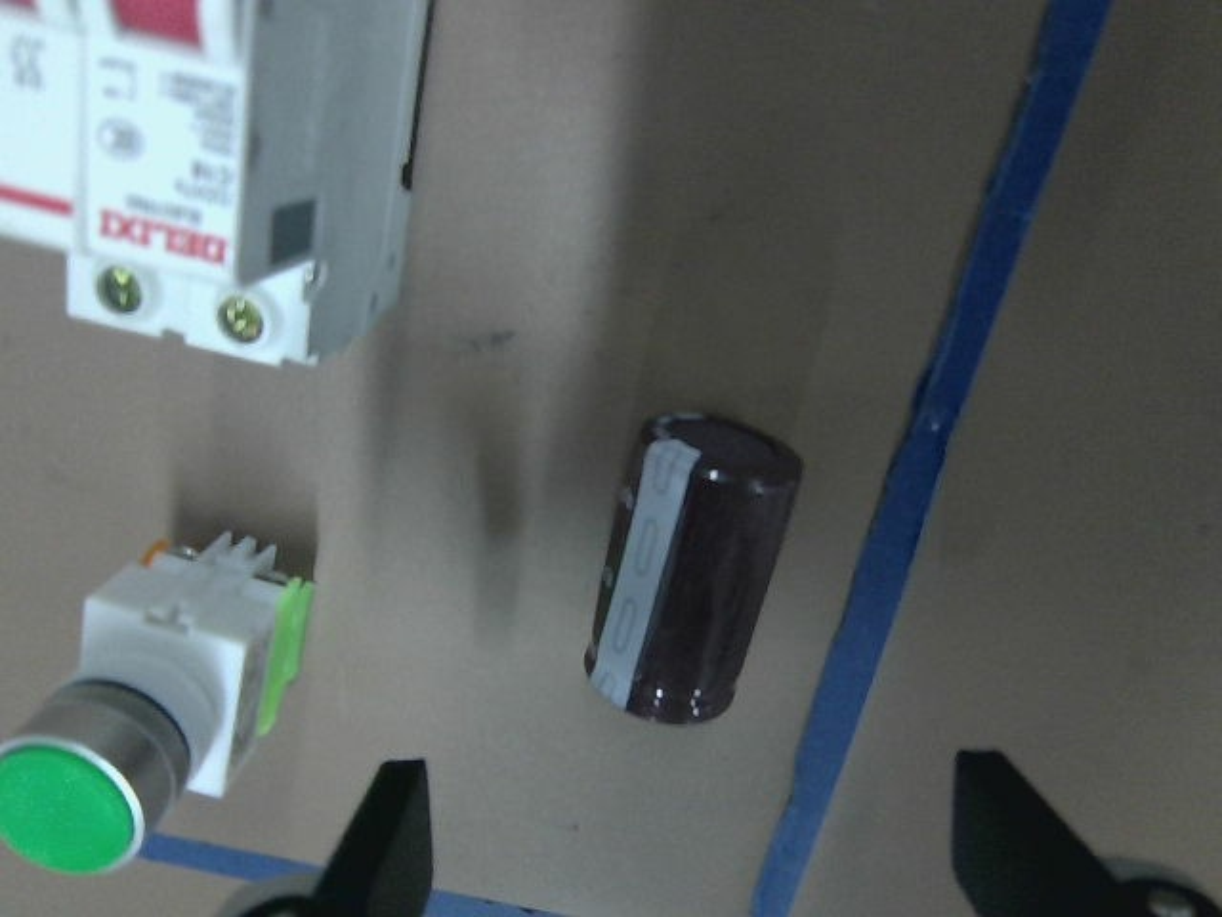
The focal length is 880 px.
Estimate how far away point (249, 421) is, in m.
0.18
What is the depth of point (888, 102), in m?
0.15
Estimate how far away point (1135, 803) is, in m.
0.20
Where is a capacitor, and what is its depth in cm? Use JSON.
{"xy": [707, 497], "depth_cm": 14.9}
